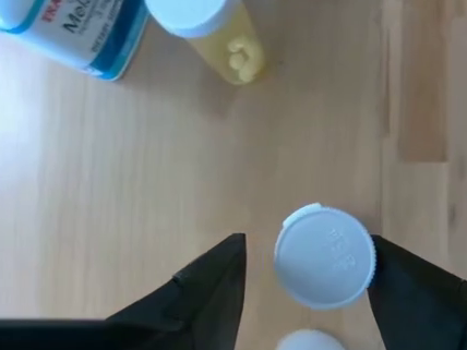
If the photo were cut along a vertical line running between the blue label near (58, 23) and the white cap near (325, 256), which piece would hold the blue label near (58, 23), the left or right one? left
In a per-half count of items, which half's total, right or left, does the blue label near (58, 23) not add to? right
If this were one lens of a stereo pair, which would show the smaller disparity between left and right images: the white cap near (325, 256) or the yellowish bottle near (214, 35)? the yellowish bottle
Would packing the yellowish bottle near (214, 35) away shrink the tally of items right of the gripper in the camera's view? no
With the picture turned half a revolution, where would the yellowish bottle near (214, 35) lie relative to the gripper, right or left? right
